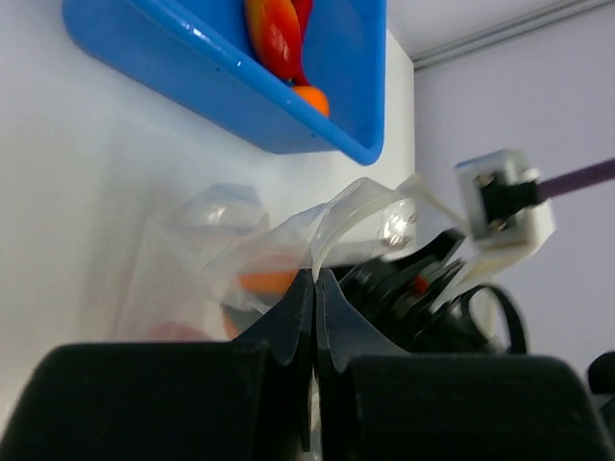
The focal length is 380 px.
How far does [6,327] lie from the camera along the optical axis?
23.3cm

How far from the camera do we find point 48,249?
0.26 metres

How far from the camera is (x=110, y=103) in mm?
298

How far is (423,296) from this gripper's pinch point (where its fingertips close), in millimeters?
58

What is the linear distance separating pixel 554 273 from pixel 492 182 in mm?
626

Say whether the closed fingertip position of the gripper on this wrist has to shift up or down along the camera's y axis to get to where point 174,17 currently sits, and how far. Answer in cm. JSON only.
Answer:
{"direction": "up", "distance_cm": 13.9}

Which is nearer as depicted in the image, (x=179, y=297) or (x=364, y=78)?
(x=179, y=297)

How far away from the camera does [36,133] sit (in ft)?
0.84

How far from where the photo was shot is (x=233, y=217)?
1.263 ft

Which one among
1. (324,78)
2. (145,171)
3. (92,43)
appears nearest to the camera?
(92,43)

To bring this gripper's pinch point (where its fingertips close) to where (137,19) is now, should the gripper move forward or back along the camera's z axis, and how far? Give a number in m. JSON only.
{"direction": "forward", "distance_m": 0.079}

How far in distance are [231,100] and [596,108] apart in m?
0.69

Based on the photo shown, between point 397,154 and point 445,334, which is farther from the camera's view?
point 397,154

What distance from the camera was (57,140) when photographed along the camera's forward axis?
0.870 ft

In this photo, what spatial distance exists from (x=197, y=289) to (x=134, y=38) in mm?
207

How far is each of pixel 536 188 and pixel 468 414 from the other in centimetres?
13.9

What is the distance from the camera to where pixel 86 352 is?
3.5 centimetres

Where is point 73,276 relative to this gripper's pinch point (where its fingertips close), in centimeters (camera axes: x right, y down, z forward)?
(-17.1, 1.3, 11.6)

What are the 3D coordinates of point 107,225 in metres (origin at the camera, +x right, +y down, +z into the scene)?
(-0.158, -0.005, 0.287)

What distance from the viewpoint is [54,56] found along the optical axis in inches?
10.56

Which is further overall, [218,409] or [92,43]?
[92,43]

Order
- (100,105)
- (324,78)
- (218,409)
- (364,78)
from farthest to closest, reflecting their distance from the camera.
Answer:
1. (324,78)
2. (364,78)
3. (100,105)
4. (218,409)

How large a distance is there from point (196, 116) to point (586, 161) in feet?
2.21

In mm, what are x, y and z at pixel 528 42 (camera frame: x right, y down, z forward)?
(445, -388, 763)

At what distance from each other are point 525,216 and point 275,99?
192mm

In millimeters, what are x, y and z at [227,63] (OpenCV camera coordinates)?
(-55, -107, 239)

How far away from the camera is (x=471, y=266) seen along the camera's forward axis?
0.559ft
